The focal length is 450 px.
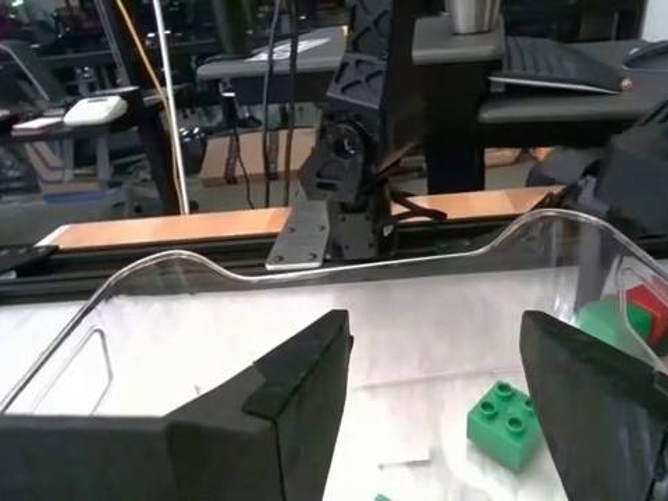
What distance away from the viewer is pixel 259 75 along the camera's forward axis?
2.234 ft

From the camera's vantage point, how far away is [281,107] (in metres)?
0.700

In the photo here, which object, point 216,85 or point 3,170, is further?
point 3,170

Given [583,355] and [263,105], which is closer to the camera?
[583,355]

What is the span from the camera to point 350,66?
0.316m

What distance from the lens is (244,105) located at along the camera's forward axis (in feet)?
2.424

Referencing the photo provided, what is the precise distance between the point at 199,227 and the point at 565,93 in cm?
50.6

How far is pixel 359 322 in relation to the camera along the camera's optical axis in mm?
337

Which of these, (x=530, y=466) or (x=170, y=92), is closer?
(x=530, y=466)

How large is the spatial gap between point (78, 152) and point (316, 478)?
2847 millimetres

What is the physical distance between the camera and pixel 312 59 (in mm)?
642

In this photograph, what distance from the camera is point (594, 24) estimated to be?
2.799m

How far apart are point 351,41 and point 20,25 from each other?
3.199m

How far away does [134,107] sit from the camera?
5.623 feet

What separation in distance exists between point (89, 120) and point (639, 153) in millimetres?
1706

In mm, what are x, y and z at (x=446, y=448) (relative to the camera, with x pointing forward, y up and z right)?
(234, -106, 60)

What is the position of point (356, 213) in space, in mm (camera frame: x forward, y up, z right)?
(364, 29, 20)
